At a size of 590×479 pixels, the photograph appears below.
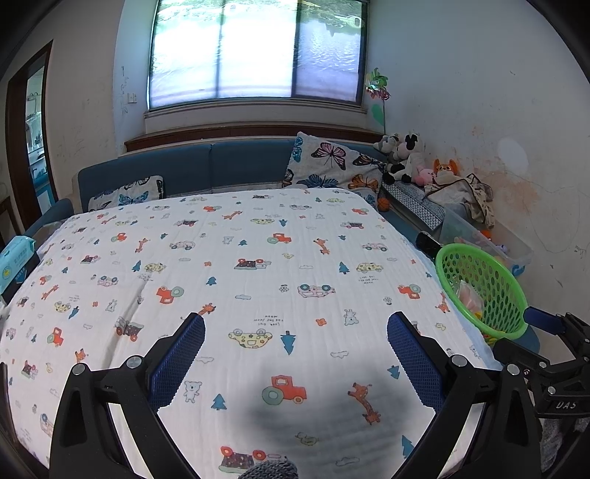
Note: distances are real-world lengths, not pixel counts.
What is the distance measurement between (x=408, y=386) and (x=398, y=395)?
18 mm

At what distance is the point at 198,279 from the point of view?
32.6 centimetres

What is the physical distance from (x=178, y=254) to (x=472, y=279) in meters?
0.680

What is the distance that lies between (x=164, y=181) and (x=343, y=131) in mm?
1307

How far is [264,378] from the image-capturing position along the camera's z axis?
21.1cm

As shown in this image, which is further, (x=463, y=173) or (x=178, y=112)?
(x=178, y=112)

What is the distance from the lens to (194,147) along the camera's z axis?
1.156 metres

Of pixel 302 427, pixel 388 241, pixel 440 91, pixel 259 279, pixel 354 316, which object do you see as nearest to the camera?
pixel 302 427

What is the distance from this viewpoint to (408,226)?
1.161 meters

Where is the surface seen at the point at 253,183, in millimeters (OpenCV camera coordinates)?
(-244, -403, 1305)

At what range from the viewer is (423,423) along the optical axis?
159 millimetres

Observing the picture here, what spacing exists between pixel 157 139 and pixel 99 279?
1453 millimetres

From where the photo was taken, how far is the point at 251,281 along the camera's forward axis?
13.10 inches

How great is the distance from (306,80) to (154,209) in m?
1.914

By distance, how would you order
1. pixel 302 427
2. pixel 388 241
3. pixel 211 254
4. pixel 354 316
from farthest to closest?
1. pixel 388 241
2. pixel 211 254
3. pixel 354 316
4. pixel 302 427

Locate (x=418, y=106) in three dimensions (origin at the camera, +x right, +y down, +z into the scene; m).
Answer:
(0.844, -0.984, 1.145)

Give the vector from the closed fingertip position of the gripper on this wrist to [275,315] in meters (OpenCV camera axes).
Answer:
(-0.024, 0.048, 0.153)

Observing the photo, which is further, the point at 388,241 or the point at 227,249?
the point at 388,241

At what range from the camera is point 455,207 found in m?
0.857

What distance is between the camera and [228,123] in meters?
1.553

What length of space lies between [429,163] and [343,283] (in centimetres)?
126.9

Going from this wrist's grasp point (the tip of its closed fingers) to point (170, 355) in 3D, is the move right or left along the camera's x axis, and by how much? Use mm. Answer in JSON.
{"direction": "left", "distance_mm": 47}

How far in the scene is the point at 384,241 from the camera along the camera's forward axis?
1.467 feet

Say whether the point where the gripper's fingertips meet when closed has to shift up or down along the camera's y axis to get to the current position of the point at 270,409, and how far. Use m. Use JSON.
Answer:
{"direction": "down", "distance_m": 0.121}

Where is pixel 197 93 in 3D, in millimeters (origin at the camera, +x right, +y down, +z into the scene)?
(-862, -1412, 1532)

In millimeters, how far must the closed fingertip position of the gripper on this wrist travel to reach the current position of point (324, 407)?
136

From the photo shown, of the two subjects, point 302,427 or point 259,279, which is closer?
point 302,427
